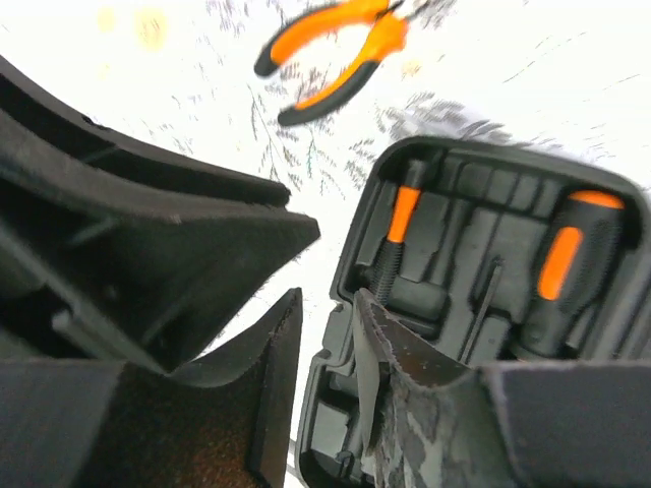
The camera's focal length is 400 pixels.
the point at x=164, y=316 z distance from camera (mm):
125
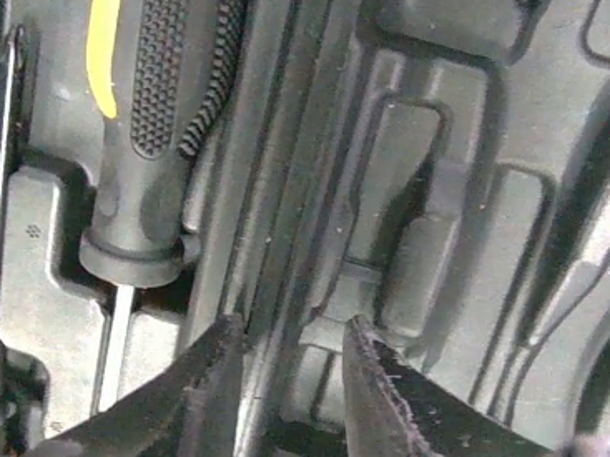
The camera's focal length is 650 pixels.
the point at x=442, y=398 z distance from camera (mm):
93
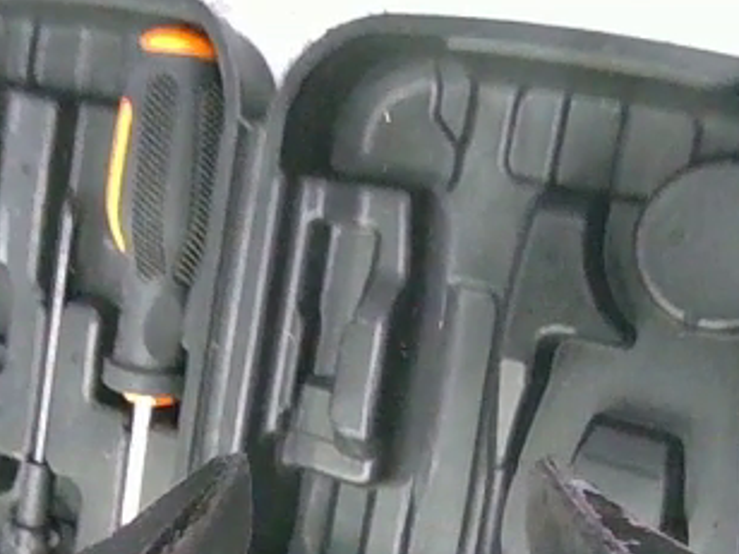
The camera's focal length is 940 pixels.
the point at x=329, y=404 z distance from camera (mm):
235
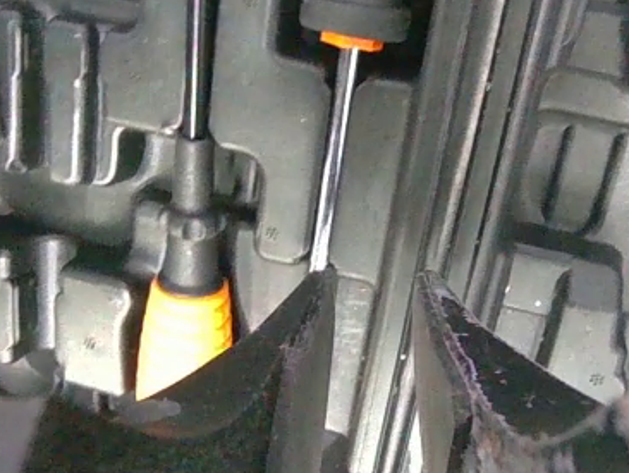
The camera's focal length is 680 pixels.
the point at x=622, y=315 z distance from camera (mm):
155
